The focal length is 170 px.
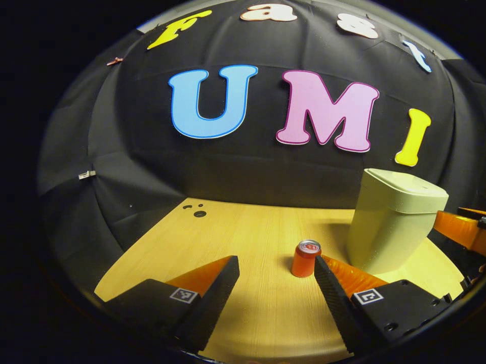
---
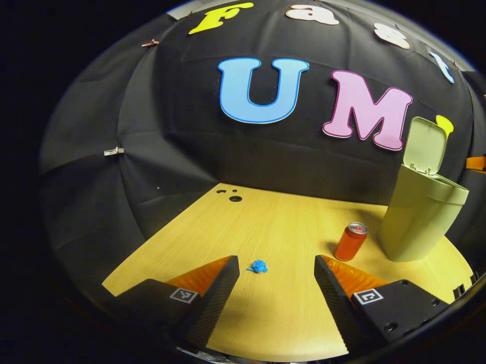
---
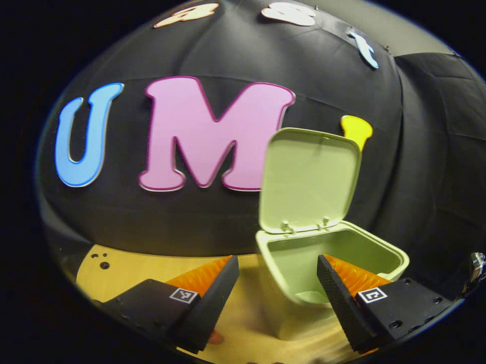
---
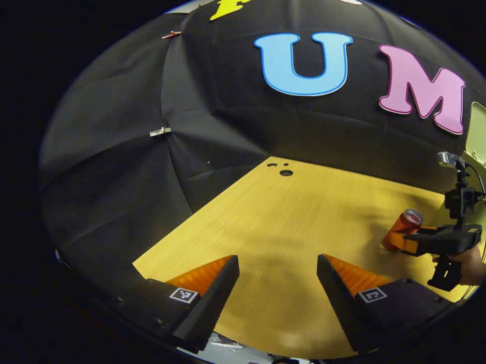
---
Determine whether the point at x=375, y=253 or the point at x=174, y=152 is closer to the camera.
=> The point at x=375, y=253
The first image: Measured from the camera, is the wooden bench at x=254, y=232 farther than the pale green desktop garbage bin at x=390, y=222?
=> Yes
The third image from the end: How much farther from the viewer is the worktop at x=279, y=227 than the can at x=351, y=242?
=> About 7.6 inches
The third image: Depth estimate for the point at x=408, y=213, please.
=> About 12.5 inches
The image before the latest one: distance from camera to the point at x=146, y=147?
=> About 13.1 inches
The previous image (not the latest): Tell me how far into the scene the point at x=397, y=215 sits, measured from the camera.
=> About 13.9 inches
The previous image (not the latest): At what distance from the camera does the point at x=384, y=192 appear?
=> About 16.1 inches
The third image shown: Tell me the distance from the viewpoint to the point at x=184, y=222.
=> About 16.5 inches
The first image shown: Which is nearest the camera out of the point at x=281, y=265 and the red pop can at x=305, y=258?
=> The red pop can at x=305, y=258
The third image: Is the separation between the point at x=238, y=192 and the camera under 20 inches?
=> Yes
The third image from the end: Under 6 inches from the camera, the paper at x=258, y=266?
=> No
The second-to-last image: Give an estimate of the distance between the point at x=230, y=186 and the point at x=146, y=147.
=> About 9.4 inches
